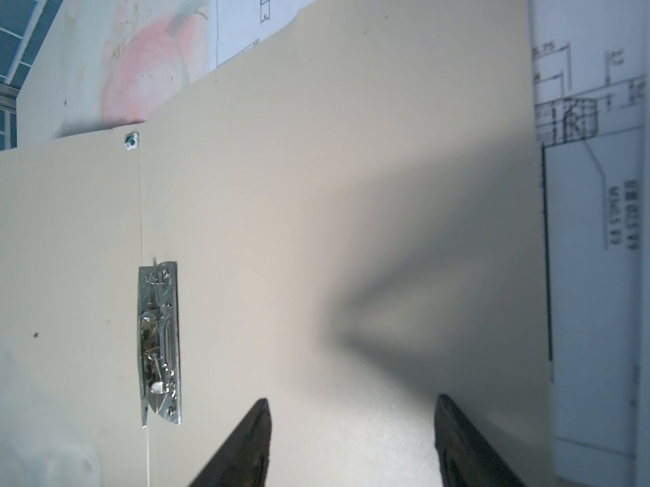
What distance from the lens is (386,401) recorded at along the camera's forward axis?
0.098 m

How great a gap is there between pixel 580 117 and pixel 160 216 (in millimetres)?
226

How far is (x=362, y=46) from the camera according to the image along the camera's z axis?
0.370 feet

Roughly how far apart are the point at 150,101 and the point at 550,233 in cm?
27.1

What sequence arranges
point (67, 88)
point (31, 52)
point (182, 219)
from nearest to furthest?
point (182, 219), point (67, 88), point (31, 52)

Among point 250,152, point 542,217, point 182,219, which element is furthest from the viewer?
point 182,219

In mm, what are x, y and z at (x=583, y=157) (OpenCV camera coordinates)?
(74, -23, 73)

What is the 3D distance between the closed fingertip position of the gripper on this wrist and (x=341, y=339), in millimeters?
25

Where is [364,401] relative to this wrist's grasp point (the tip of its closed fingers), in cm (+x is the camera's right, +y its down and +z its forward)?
(0.9, 0.4, 1.2)

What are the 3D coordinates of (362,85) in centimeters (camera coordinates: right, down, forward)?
(1.6, -5.9, 11.0)

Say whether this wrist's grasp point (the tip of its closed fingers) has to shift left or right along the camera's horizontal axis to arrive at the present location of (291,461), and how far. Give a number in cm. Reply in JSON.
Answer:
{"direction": "left", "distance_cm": 2.3}

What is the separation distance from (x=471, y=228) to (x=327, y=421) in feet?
0.304

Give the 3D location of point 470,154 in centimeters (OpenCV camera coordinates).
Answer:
(4.8, -2.7, 8.6)

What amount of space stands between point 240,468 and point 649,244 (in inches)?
4.63

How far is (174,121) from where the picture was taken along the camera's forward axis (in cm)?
19.7

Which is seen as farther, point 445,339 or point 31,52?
point 31,52

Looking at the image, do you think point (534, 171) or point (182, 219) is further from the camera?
point (182, 219)

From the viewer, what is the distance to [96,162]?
26.9cm

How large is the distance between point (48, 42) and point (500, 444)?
0.625m

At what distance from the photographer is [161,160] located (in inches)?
8.01

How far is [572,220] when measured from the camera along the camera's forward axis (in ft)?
0.240

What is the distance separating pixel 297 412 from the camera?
12.2 centimetres

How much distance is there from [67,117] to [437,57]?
43.6 centimetres

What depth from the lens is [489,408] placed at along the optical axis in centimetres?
8.0

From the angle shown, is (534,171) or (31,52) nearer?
(534,171)

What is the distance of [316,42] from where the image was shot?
127 mm

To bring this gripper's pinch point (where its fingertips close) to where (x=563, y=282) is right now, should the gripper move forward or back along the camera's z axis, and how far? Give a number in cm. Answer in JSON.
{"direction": "back", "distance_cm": 1.8}
